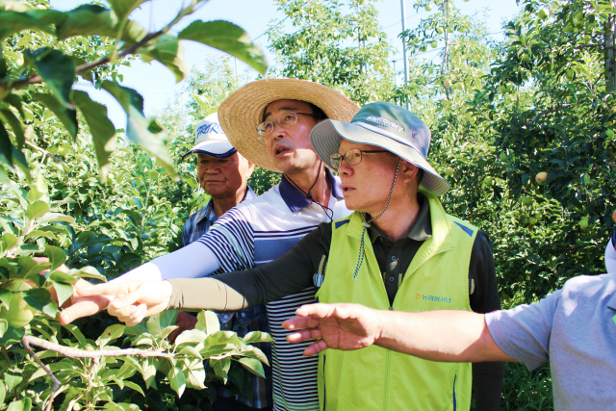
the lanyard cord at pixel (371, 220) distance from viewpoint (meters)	1.56
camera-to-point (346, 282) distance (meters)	1.54
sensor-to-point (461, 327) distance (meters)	1.34
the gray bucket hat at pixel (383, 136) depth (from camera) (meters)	1.55
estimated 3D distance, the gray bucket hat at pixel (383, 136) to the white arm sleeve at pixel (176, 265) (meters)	0.57
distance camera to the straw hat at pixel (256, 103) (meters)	1.92
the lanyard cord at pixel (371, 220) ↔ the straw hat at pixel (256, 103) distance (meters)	0.58
